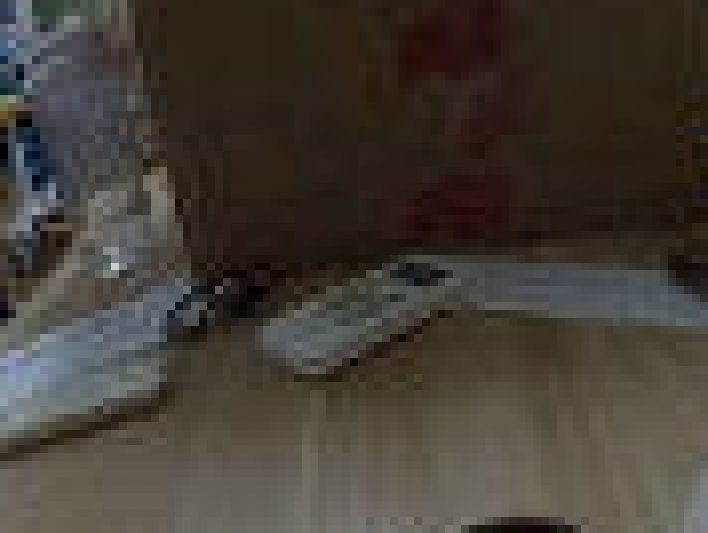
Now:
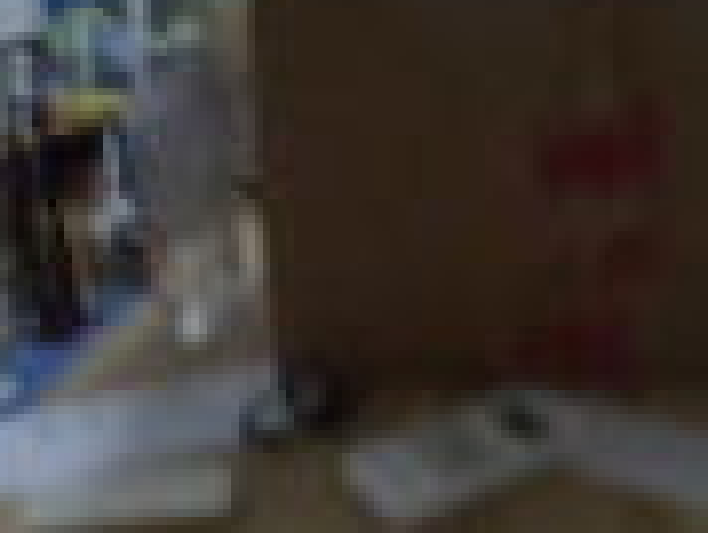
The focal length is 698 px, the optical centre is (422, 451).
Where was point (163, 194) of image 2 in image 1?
[68, 149]
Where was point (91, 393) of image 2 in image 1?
[28, 337]
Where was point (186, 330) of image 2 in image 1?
[108, 270]
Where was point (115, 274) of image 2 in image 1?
[39, 268]
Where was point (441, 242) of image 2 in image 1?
[321, 132]
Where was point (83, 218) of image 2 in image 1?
[1, 223]
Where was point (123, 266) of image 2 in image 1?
[45, 256]
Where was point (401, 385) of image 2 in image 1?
[307, 271]
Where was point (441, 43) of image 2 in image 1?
out of view
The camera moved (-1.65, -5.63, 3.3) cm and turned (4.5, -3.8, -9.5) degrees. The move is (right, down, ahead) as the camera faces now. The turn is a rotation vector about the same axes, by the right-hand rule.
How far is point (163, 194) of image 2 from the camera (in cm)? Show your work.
Match in image 1: (68, 149)
Lens distortion: too large to triangulate
Depth: about 47.4 cm
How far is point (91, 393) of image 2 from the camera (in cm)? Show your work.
Match in image 1: (28, 337)
Lens distortion: too large to triangulate
Depth: about 47.4 cm
